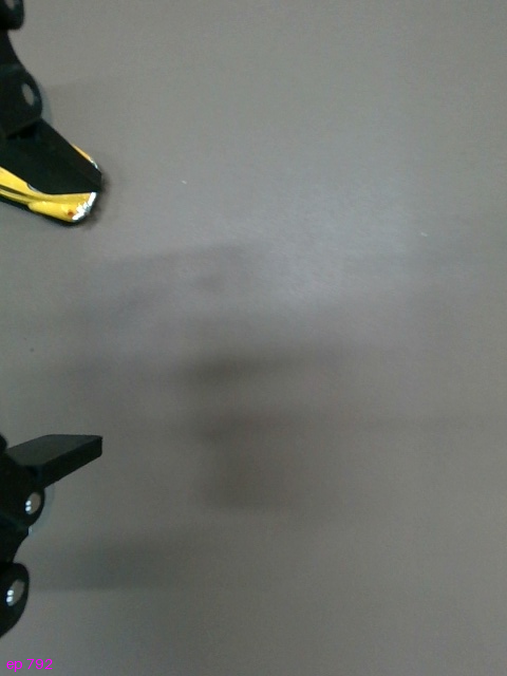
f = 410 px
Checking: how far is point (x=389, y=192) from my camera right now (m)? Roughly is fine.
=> About 0.24 m
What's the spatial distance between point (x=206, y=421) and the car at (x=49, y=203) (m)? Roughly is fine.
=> About 0.17 m
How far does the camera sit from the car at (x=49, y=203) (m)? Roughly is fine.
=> About 0.26 m
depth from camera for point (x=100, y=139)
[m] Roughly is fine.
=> About 0.26 m
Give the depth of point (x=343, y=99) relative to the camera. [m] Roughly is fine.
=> About 0.24 m
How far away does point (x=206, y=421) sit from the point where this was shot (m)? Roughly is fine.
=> About 0.26 m
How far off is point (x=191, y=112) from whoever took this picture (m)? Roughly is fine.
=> About 0.25 m
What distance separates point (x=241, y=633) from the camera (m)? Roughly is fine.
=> About 0.26 m
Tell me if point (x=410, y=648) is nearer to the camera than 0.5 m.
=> Yes
